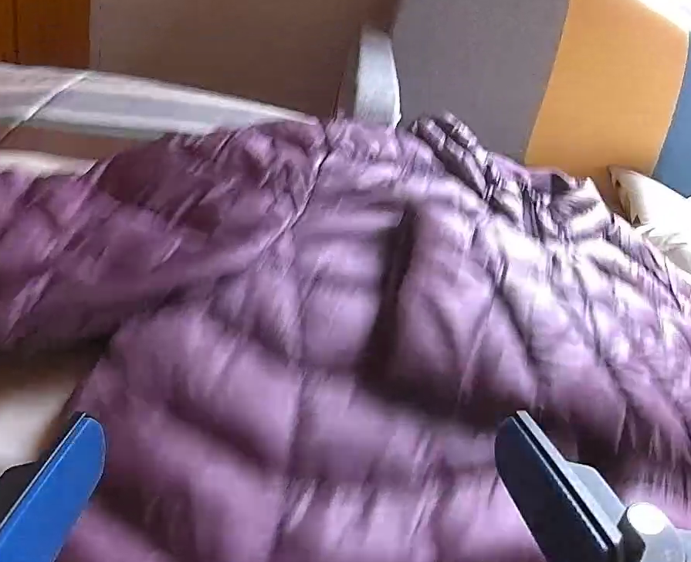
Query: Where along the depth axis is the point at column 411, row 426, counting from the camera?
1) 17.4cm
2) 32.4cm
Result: 1
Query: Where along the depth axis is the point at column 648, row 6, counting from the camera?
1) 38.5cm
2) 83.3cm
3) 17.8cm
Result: 2
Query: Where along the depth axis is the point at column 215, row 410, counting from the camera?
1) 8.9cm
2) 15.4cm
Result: 2
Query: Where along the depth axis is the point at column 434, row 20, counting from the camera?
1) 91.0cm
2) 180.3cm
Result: 1
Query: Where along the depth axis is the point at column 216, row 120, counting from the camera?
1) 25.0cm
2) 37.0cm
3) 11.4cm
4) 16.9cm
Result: 2
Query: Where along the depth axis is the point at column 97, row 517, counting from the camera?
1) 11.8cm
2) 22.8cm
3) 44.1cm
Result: 1
